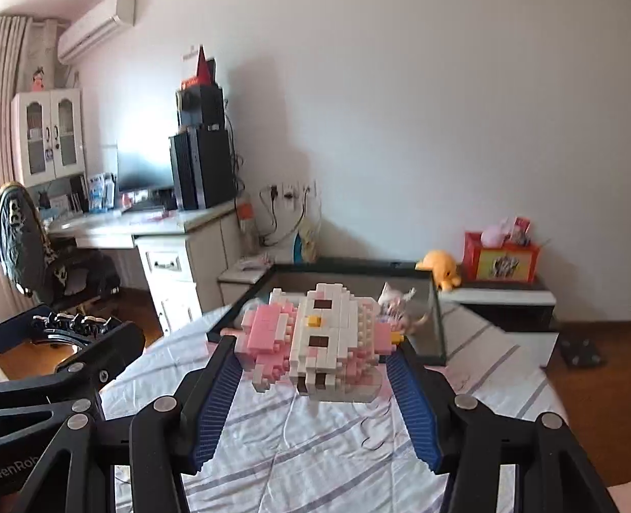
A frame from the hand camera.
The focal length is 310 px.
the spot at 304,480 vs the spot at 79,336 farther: the spot at 304,480
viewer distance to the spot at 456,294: 1144 millimeters
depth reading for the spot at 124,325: 122 millimeters
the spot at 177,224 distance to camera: 1143 millimeters
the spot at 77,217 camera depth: 1729 millimeters
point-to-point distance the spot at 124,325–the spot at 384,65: 1490 millimeters
